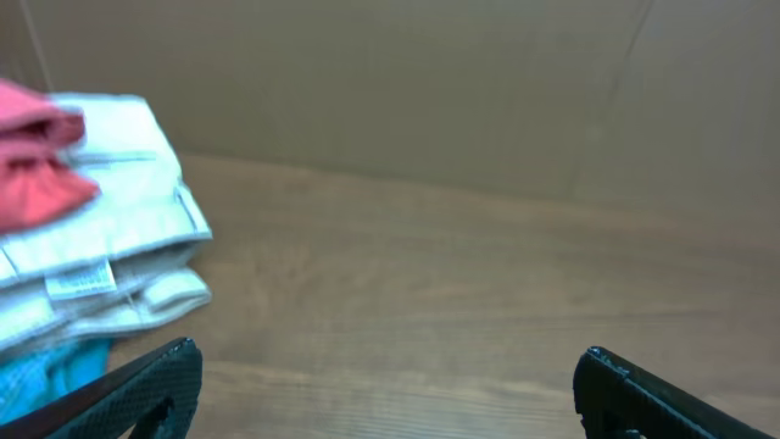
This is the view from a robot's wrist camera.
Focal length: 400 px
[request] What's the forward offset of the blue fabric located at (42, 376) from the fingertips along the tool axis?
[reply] ~106 millimeters.
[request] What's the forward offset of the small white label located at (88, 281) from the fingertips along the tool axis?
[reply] ~153 millimeters.
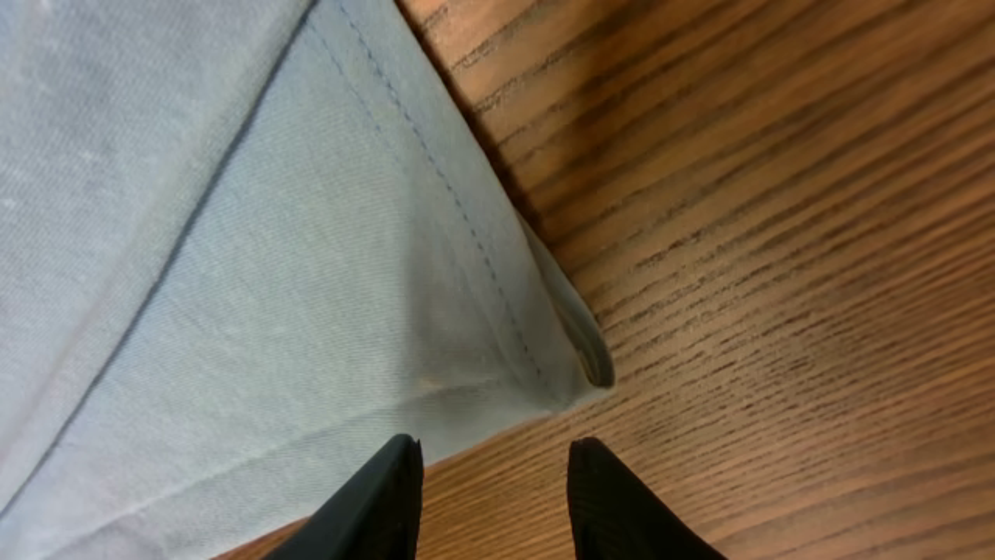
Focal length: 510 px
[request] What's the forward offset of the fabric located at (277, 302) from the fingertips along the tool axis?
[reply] ~37 millimeters.
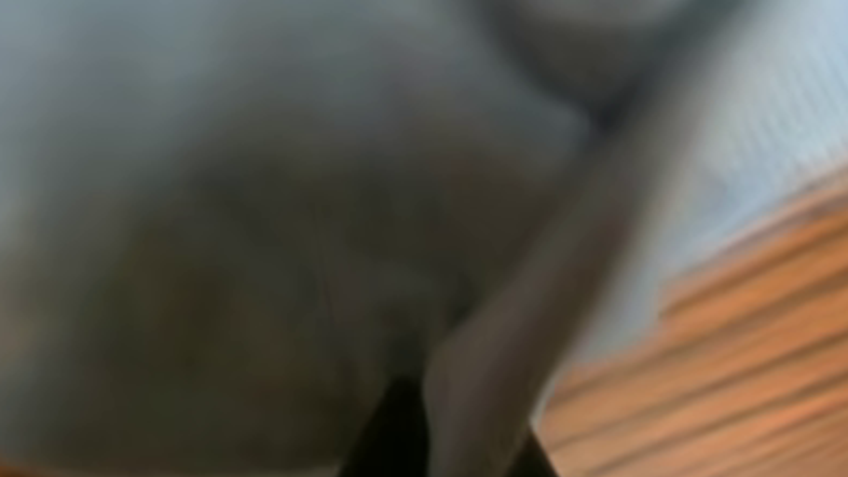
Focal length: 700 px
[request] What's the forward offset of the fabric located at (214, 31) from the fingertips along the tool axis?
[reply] ~24 millimeters.
